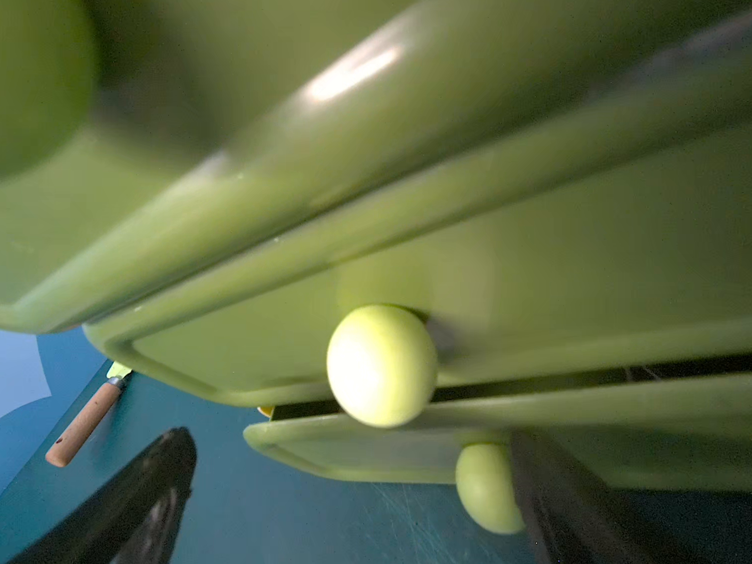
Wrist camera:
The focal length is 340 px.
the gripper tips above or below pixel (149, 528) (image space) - Above.
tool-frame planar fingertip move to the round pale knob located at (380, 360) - Right: 0.7 centimeters; up: 4.6 centimeters.
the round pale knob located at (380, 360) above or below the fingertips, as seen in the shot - Above.
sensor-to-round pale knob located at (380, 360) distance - 6.2 centimeters.
